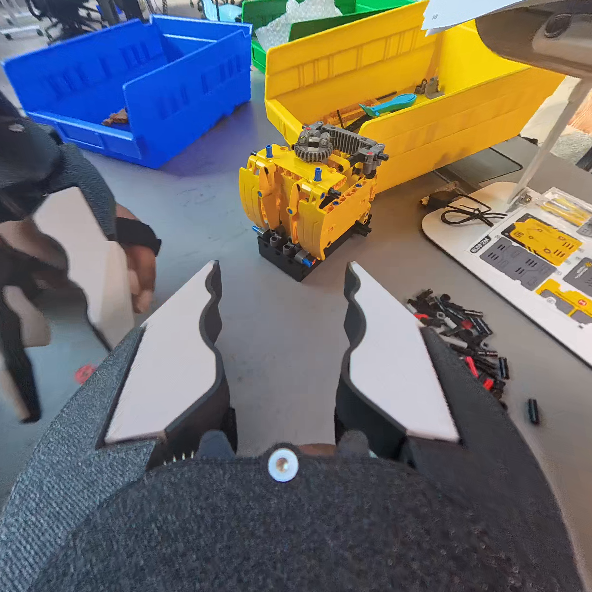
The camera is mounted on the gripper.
Operator: Please tell me whether the spot at (179, 401) or the spot at (78, 233) is farther from the camera.
Robot: The spot at (78, 233)
Operator: I want to know how far the spot at (14, 469) is from the camera. (in centimetres) A rough figure will do. Spell it out.
Robot: Seventeen centimetres
Operator: closest to cam between the spot at (501, 411) and the spot at (33, 230)?
Robot: The spot at (501, 411)
Operator: What's the camera-distance offset of the spot at (471, 150) beyond the spot at (458, 287) (centimetres)? A rough figure will do. Spell it out.
Robot: Eight centimetres
